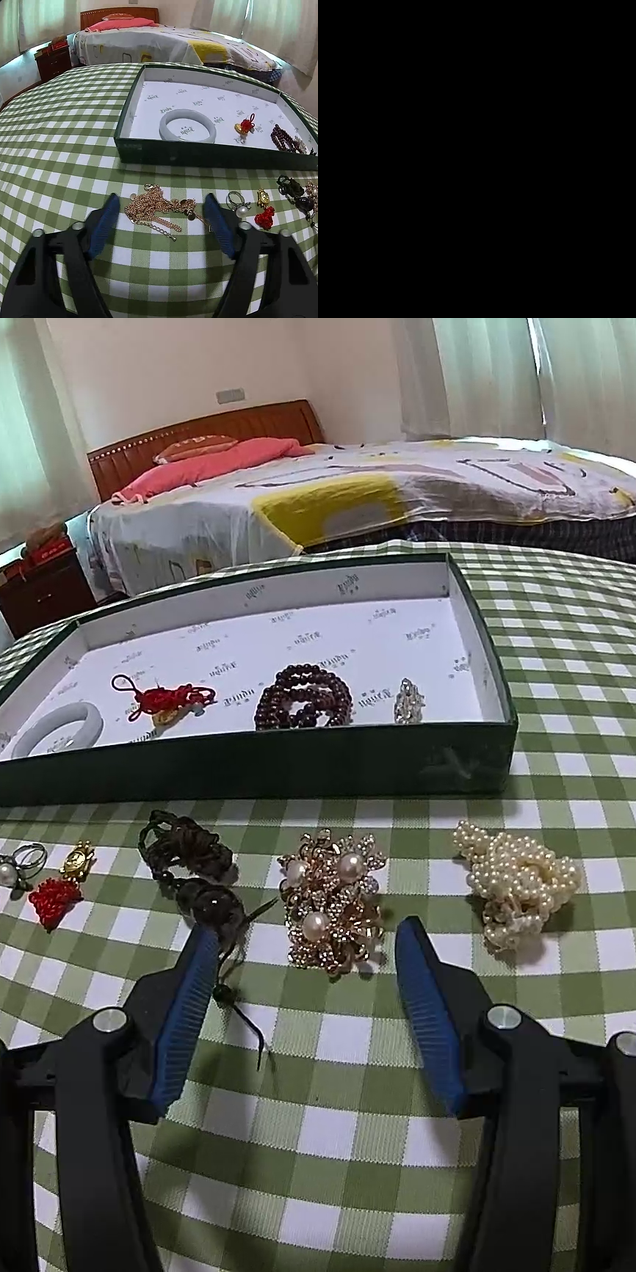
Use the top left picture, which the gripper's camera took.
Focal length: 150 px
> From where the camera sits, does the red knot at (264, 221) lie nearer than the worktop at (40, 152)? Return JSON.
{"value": true}
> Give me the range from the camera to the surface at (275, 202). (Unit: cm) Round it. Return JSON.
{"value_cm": 12}
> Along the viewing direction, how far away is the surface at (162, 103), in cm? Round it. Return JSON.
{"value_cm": 22}
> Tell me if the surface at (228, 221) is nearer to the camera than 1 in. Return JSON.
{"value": false}
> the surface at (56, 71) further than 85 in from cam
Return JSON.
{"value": false}
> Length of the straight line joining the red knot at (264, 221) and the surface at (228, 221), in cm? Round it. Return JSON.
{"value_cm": 6}
